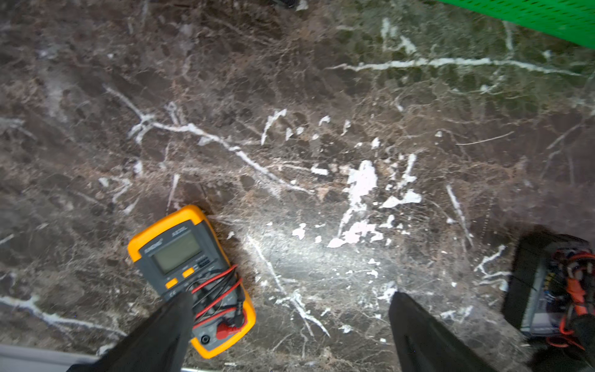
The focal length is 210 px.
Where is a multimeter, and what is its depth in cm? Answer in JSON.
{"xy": [176, 253], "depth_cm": 20.6}
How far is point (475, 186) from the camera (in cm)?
24.5
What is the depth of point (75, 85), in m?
0.202
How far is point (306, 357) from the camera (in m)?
0.280
